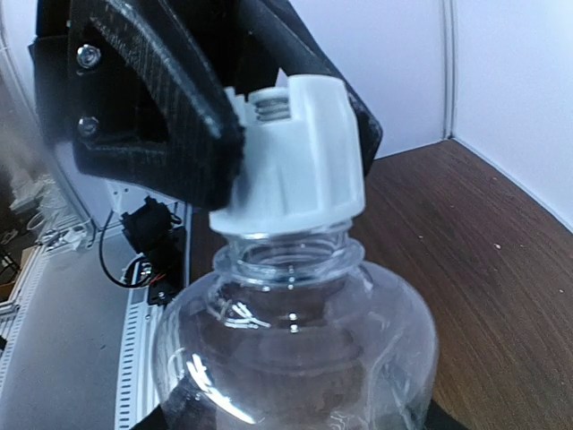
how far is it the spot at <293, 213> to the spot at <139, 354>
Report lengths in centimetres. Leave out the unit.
47.9
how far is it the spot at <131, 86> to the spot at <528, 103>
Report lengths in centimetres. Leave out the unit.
68.3
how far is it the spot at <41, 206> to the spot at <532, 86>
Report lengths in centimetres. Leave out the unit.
142.3
